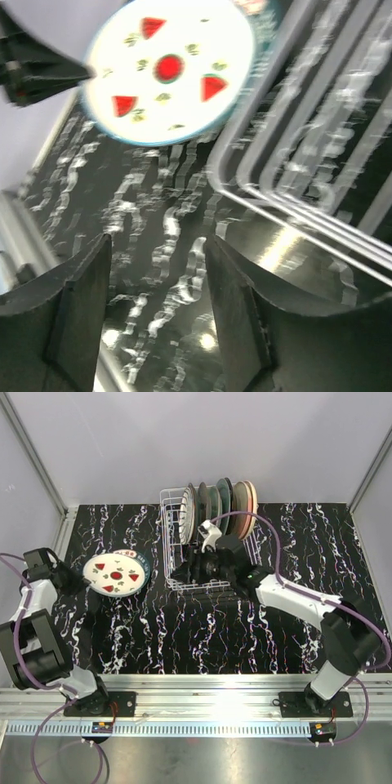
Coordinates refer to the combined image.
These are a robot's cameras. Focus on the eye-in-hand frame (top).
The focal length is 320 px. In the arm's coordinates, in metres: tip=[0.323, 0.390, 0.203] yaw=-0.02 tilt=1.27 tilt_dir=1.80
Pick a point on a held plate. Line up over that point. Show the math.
Held plate: at (169, 69)
Going straight down, the gripper lands at: (288, 268)
Error right in the picture ≈ -0.102 m
Error up in the picture ≈ 0.247 m
Picture right, in the arm's axes = (cos(yaw), sin(yaw)) = (cos(-0.02), sin(-0.02)) = (1.000, -0.020)
Picture up, in the arm's axes = (-sin(yaw), cos(yaw)) = (0.020, 1.000)
Move = error right × picture right + error up × picture up = -0.102 × (1.000, -0.020) + 0.247 × (0.020, 1.000) = (-0.097, 0.249) m
New position = tip + move = (0.323, 0.390) + (-0.097, 0.249) = (0.226, 0.639) m
Length of the move = √((-0.097)² + 0.249²) = 0.267 m
Lined up already (within 0.02 m)? 0.267 ≥ 0.02, so no
